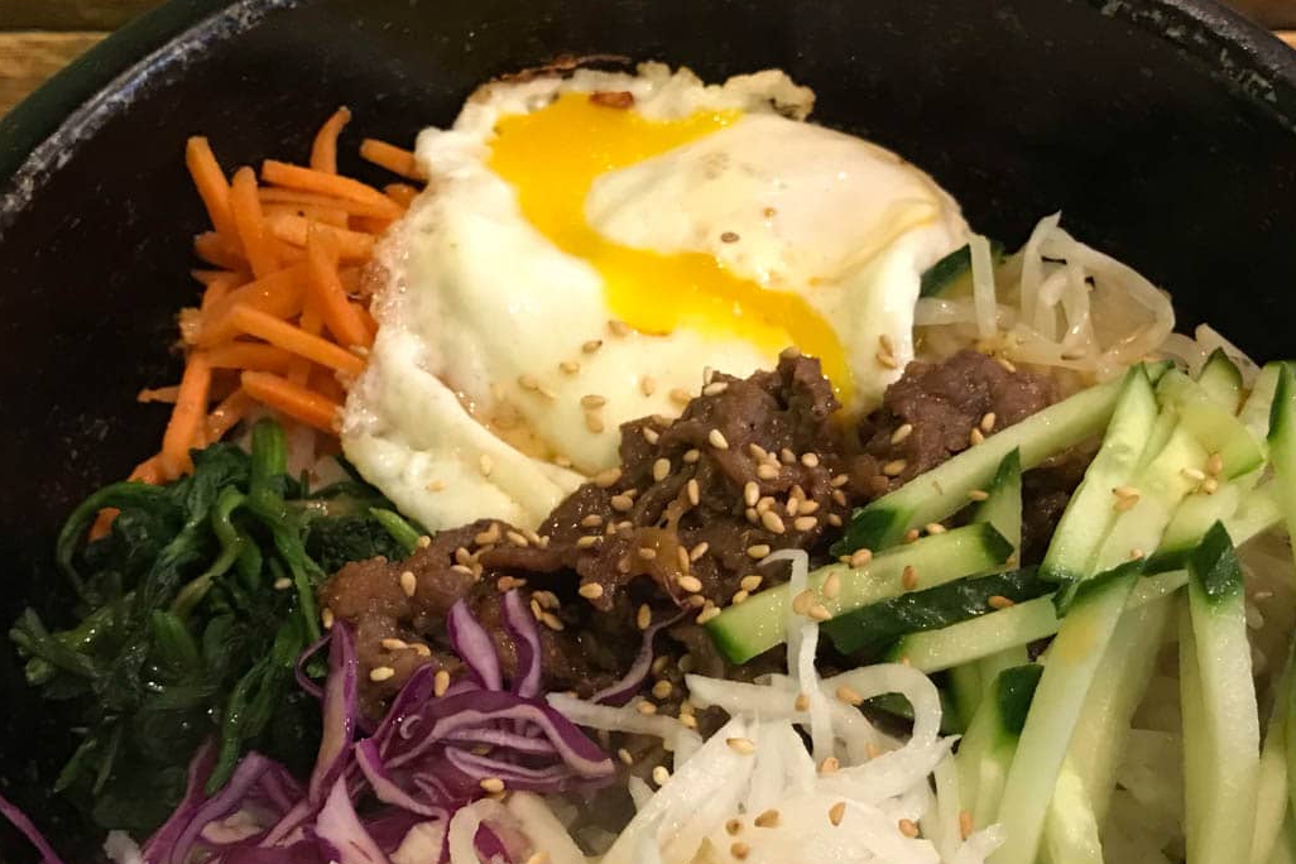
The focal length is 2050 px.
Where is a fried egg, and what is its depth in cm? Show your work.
Pixel: (622, 278)
Edge pixels: (349, 399), (907, 162)
Size in the image = sqrt((907 - 349)^2 + (399 - 162)^2) = 606 px
Real size: about 7.2 cm
Depth = focal length * real size / size in the image = 2050 * 7.2 / 606 = 24.4 cm
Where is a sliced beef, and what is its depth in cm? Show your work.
Pixel: (622, 542)
Edge pixels: (364, 660), (840, 441)
Size in the image = sqrt((840 - 364)^2 + (660 - 441)^2) = 524 px
Real size: about 5.6 cm
Depth = focal length * real size / size in the image = 2050 * 5.6 / 524 = 21.9 cm
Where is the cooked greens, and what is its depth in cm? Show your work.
Pixel: (193, 619)
Edge pixels: (68, 793), (298, 481)
Size in the image = sqrt((298 - 68)^2 + (793 - 481)^2) = 388 px
Real size: about 4.1 cm
Depth = focal length * real size / size in the image = 2050 * 4.1 / 388 = 21.7 cm
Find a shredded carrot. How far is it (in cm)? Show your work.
Pixel: (297, 340)
Edge pixels: (233, 312), (364, 369)
Size in the image = sqrt((364 - 233)^2 + (369 - 312)^2) = 143 px
Real size: about 1.7 cm
Depth = focal length * real size / size in the image = 2050 * 1.7 / 143 = 24.4 cm
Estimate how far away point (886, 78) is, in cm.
25.9
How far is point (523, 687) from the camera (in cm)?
21.0
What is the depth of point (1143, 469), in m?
0.212
